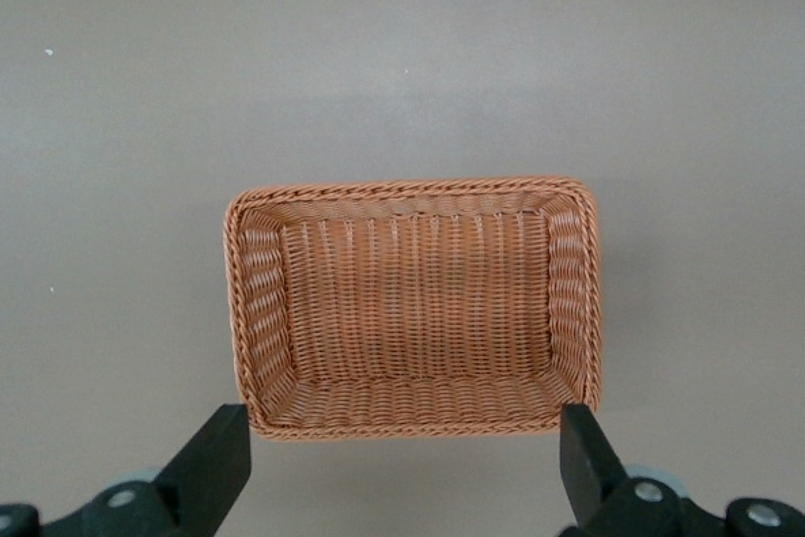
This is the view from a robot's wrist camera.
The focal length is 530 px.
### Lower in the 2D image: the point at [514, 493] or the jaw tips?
the point at [514, 493]

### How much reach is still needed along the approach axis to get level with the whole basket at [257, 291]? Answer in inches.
13.4 in

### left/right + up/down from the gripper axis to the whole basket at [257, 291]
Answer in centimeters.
left by 16.5 cm, then down by 4.0 cm

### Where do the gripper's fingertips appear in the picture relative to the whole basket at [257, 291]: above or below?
below

